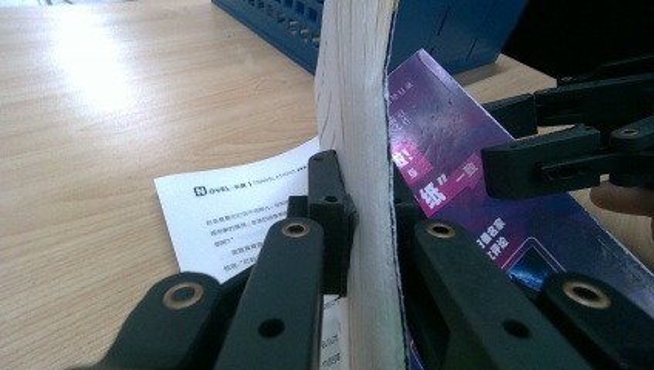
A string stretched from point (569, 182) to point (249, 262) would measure fourteen centimetres.
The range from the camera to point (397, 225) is eight centimetres.
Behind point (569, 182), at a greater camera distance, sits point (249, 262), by four centimetres.
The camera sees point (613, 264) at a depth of thirteen centimetres.
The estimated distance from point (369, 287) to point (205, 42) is thirty-one centimetres.
